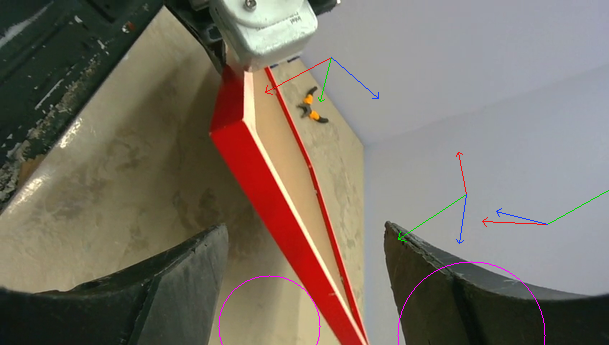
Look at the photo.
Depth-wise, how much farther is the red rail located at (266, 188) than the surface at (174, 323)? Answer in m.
0.094
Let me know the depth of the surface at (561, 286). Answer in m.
0.591
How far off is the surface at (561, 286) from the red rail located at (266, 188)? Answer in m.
0.683
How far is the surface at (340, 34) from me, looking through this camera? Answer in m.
0.783
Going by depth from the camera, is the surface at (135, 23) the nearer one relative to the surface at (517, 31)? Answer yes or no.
yes
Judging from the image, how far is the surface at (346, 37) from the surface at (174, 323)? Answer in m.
0.815
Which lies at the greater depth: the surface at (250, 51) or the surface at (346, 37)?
surface at (346, 37)
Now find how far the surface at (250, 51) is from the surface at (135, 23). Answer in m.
0.384
